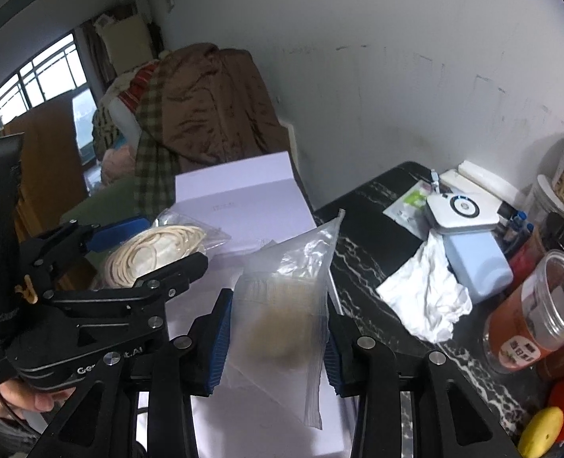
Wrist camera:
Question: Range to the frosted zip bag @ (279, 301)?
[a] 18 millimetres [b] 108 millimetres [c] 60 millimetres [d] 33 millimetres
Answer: b

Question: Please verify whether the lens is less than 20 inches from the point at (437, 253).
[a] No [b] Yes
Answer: b

